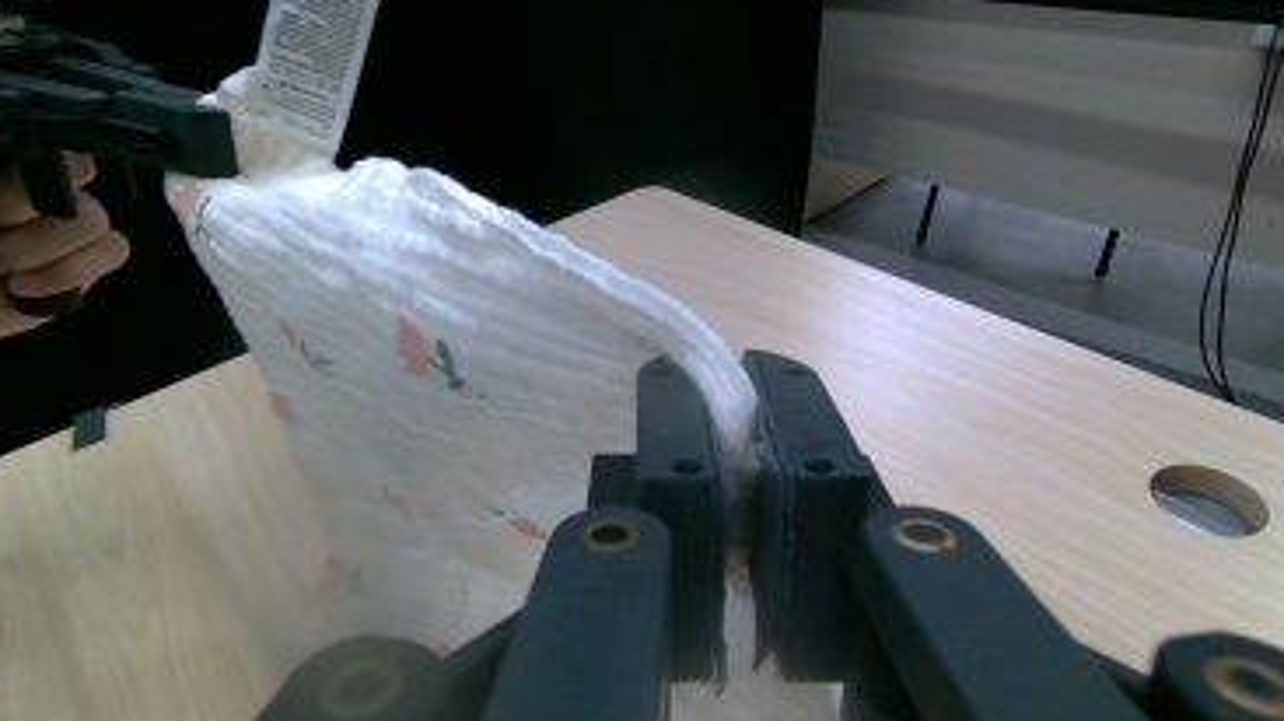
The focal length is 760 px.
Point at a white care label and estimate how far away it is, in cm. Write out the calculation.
Location: (323, 8)
Endpoints: (269, 24), (366, 53)
Size in the image = sqrt((366 - 269)**2 + (53 - 24)**2) = 101 px
Actual size ~ 3.3 cm
Distance = focal length * actual size / size in the image = 760 * 3.3 / 101 = 24.8 cm
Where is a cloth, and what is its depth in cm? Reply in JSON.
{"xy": [449, 341], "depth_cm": 16.6}
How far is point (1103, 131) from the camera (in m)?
1.385
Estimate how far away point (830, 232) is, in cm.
211.0
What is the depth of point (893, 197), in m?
2.232
